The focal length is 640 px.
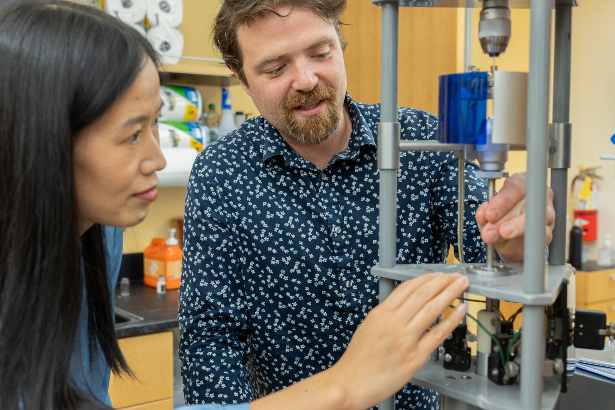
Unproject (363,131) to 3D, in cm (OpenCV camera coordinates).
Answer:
(10, -14, 120)

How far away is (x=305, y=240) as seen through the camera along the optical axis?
116 centimetres

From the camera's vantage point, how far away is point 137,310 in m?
2.05

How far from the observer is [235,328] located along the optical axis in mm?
1112

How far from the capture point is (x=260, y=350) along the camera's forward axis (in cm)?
117

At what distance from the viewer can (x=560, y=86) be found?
0.81 meters

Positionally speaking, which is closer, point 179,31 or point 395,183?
point 395,183

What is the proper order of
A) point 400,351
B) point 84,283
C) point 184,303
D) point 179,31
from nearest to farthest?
point 400,351 → point 84,283 → point 184,303 → point 179,31

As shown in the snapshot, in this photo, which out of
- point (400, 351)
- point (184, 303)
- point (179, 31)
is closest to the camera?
point (400, 351)

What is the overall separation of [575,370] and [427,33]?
1.41 m

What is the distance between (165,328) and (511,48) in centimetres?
267

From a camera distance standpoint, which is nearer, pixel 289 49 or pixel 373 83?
pixel 289 49

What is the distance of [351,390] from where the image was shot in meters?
0.68

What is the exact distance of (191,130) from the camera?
238 cm

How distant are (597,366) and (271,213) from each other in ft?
2.45

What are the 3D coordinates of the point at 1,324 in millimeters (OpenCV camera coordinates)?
(-333, 130, 679)

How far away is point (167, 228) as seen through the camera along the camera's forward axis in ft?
8.53

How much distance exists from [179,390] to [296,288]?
1.16 meters

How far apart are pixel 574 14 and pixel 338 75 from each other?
3.56 meters

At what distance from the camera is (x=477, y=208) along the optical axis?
3.74 ft

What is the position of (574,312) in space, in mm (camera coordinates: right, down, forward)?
(331, 133, 798)

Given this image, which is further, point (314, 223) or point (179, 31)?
point (179, 31)

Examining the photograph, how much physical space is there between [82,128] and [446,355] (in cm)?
50
